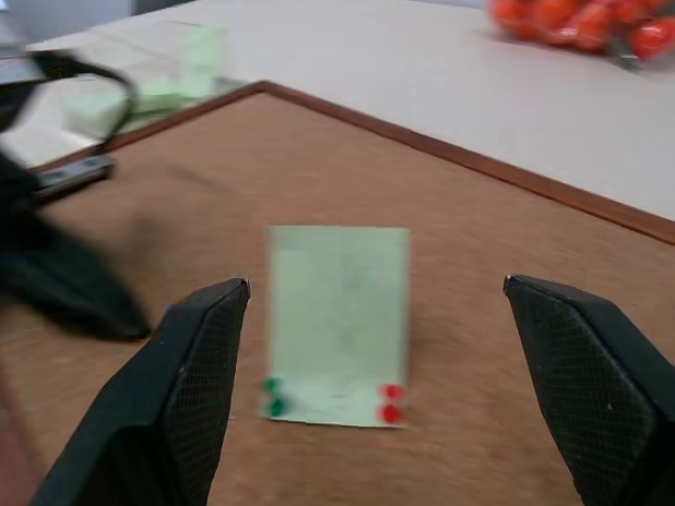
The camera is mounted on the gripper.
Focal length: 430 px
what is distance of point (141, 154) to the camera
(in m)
Approx. 0.306 m.
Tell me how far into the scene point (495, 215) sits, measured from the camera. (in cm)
Approx. 23.4 cm.
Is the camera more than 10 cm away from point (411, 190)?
Yes.
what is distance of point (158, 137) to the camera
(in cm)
Approx. 32.5 cm.
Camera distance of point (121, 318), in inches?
Approx. 7.0 in.
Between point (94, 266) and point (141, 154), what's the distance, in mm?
Approx. 144 mm.
